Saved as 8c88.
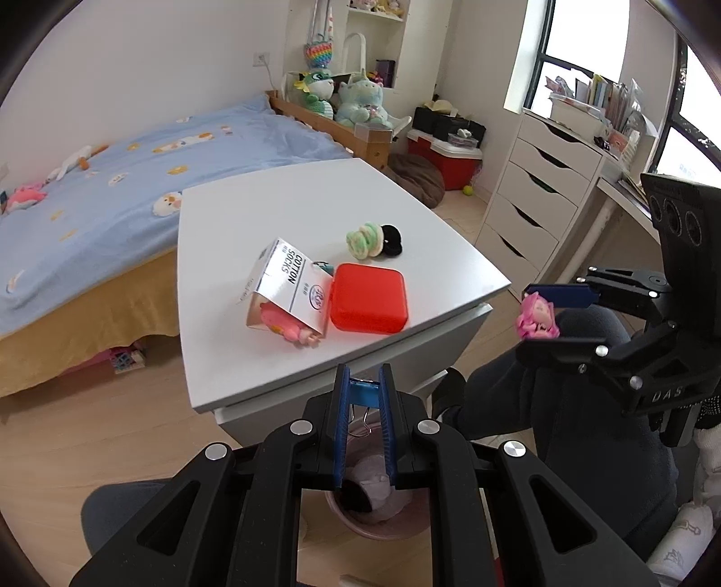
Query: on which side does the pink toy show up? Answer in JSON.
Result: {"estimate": "right"}
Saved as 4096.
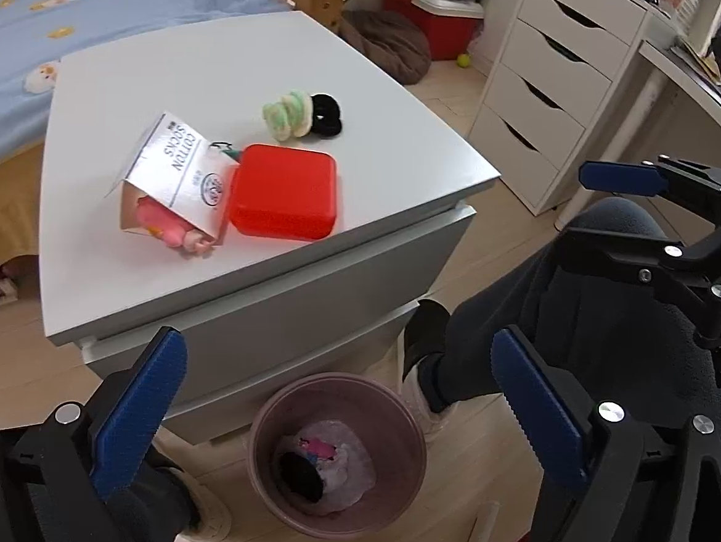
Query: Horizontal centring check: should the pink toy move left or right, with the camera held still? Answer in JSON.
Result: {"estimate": "right"}
